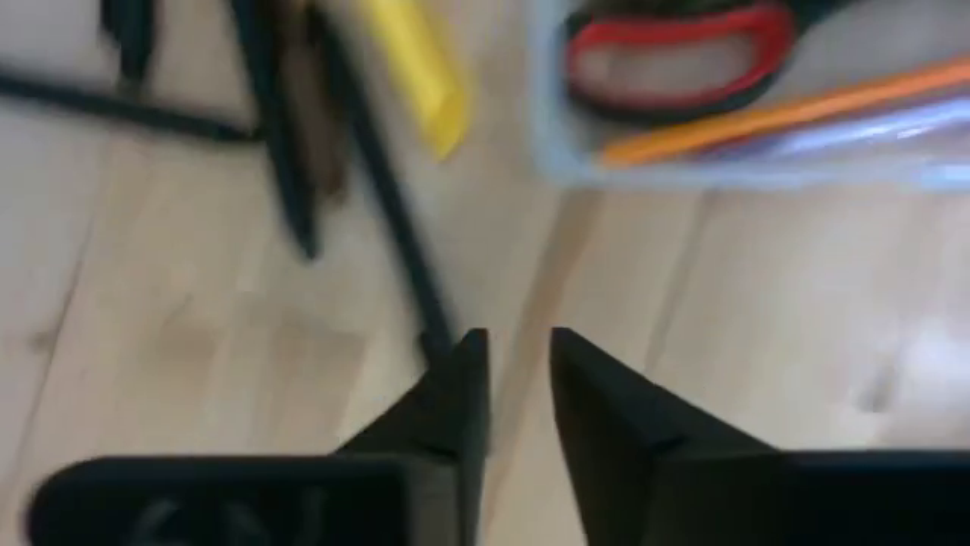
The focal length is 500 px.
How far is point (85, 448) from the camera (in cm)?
15.1
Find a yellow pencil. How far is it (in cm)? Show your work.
Location: (417, 69)
Endpoints: (394, 83), (452, 52)
Size in pixels = √((452 - 394)² + (83 - 52)²) = 66 px
Physical size ≈ 2.0 cm
Depth = focal length · physical size / size in pixels = 500 · 2.0 / 66 = 15.2 cm
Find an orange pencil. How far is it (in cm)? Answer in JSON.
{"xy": [788, 112], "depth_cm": 15.2}
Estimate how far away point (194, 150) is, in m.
0.15
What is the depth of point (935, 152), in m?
0.16
